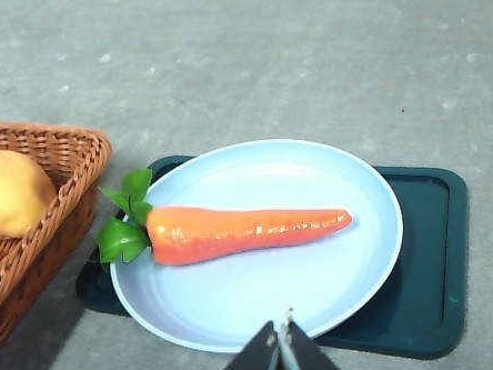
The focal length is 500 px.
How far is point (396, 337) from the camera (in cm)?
29.8
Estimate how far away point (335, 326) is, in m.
0.29
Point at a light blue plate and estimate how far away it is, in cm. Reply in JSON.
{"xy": [250, 295], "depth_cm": 33.3}
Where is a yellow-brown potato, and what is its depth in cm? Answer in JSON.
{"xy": [3, 192], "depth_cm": 34.9}
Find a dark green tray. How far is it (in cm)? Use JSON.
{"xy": [432, 273], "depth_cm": 33.0}
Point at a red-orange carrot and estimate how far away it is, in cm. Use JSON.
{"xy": [243, 231], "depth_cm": 33.5}
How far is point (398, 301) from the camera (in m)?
0.32
